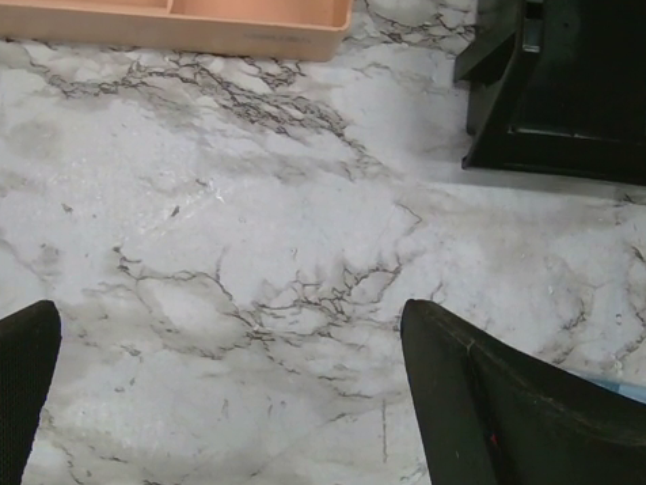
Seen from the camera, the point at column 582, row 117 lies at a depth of 331 mm.
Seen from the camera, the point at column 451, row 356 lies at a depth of 118 mm.
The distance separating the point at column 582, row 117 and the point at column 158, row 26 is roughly 228 mm.
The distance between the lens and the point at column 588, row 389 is 94 mm.
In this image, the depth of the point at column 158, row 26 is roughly 274 mm.
